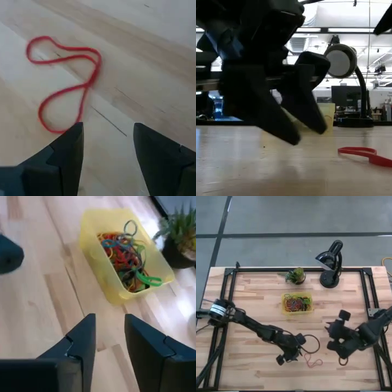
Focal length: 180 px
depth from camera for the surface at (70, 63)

I'd say 158 mm.

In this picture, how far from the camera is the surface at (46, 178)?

It's 45 mm away.

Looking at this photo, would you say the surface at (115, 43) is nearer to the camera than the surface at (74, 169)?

No

